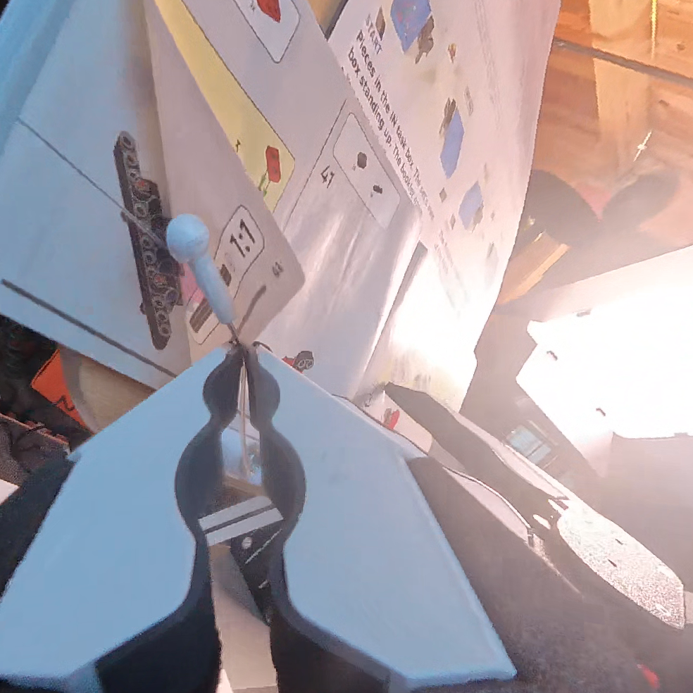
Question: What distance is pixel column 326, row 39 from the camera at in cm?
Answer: 19.2 centimetres

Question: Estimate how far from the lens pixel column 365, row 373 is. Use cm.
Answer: 27.4 centimetres

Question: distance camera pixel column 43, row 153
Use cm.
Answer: 11.7 centimetres

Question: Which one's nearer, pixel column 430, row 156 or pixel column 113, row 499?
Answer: pixel column 113, row 499

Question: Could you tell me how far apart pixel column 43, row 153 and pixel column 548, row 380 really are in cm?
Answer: 64.6 centimetres

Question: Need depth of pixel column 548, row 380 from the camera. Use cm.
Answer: 69.0 centimetres

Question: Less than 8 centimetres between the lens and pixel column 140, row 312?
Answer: no

